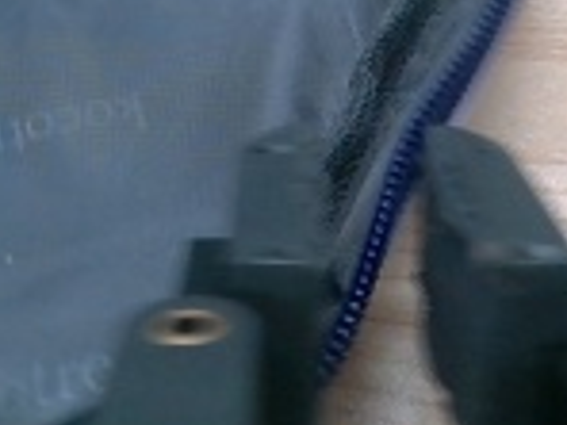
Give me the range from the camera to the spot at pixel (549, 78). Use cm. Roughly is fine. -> Roughly 15 cm.
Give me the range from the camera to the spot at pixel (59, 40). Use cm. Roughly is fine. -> Roughly 16 cm.
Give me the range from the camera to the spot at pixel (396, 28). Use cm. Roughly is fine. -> Roughly 15 cm.
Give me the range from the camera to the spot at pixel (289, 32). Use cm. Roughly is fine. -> Roughly 15 cm.
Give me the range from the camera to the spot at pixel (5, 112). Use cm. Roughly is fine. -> Roughly 16 cm.
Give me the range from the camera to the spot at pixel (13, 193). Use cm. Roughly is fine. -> Roughly 15 cm.
